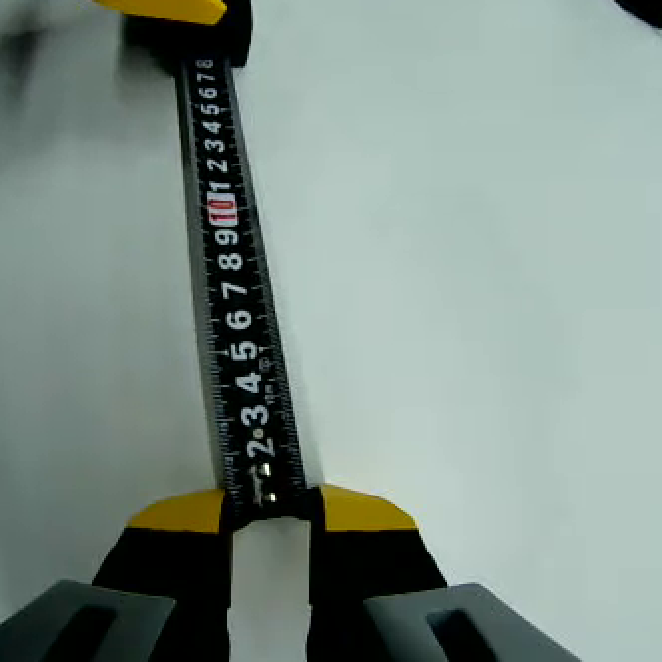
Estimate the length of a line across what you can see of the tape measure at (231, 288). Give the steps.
True size ≈ 2.3 cm
Edges: (195, 295), (268, 283)
Size in pixels = sqrt((268 - 195)^2 + (295 - 283)^2) = 74 px
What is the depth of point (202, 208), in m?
0.136
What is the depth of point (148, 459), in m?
0.124
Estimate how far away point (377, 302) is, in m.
0.140
